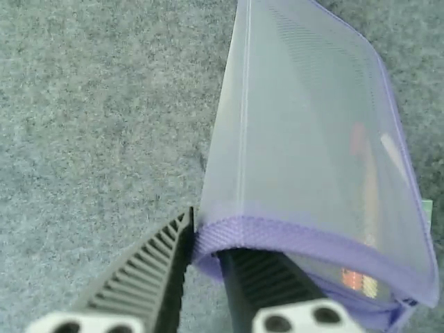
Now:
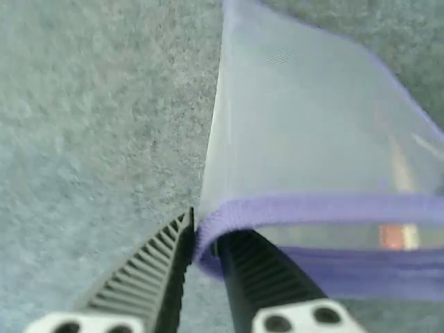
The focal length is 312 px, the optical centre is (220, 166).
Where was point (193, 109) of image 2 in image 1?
[169, 112]
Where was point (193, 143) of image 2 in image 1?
[167, 148]
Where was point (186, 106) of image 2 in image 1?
[162, 108]
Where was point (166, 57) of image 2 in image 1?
[145, 54]
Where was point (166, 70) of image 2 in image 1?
[144, 67]
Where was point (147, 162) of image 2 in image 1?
[115, 163]
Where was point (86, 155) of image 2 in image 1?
[48, 149]
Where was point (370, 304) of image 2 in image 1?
hidden
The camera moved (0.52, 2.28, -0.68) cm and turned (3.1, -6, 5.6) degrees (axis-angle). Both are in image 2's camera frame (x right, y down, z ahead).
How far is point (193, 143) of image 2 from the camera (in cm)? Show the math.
In image 1: (167, 148)
Lens distortion: small
Without the rotation = (167, 148) rotated by (-3.1, 6, -5.6) degrees = (199, 169)
Shift in y = 169 − 143 = 26 px
Pixels from centre = 169 − 166 = 3 px
Depth = (focal length × move down − pixels from centre × move ahead) ÷ shift = (312 × 2.28 − 3 × (-0.68)) ÷ 26 = (711.36 − (-2.04)) ÷ 26 = 713.4 ÷ 26 = 27.4 cm
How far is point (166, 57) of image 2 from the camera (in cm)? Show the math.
In image 1: (145, 54)
Lens distortion: small
Without the rotation = (145, 54) rotated by (-3.1, 6, -5.6) degrees = (170, 81)
Shift in y = 81 − 57 = 24 px
Pixels from centre = 81 − 166 = -85 px
Depth = (focal length × move down − pixels from centre × move ahead) ÷ shift = (312 × 2.28 − (-85) × (-0.68)) ÷ 24 = (711.36 − 57.8) ÷ 24 = 653.56 ÷ 24 = 27.2 cm
